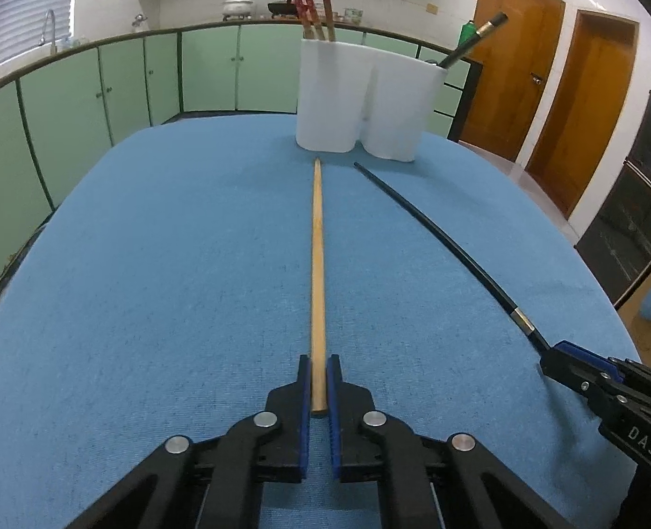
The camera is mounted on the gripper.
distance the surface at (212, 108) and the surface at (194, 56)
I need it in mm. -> 467
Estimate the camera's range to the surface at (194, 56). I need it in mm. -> 1499
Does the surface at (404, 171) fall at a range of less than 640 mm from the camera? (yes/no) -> Yes.
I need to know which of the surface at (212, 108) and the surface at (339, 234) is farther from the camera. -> surface at (212, 108)
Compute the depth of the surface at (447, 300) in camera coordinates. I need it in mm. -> 166
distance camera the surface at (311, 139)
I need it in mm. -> 279
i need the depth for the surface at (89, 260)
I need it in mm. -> 148
